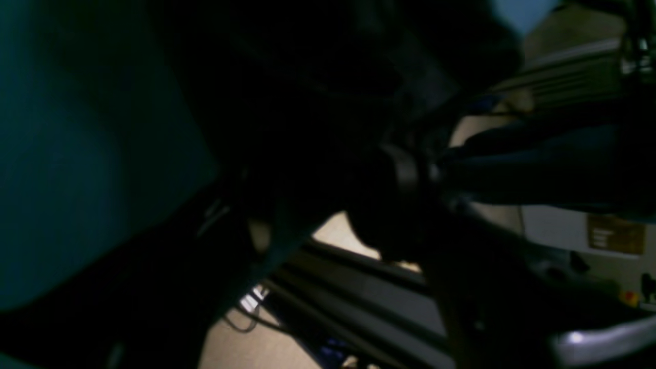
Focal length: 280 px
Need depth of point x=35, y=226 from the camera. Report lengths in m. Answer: 0.08m
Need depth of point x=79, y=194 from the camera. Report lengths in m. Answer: 0.09m
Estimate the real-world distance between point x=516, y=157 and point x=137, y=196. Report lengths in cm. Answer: 88cm
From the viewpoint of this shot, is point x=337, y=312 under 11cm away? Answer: No
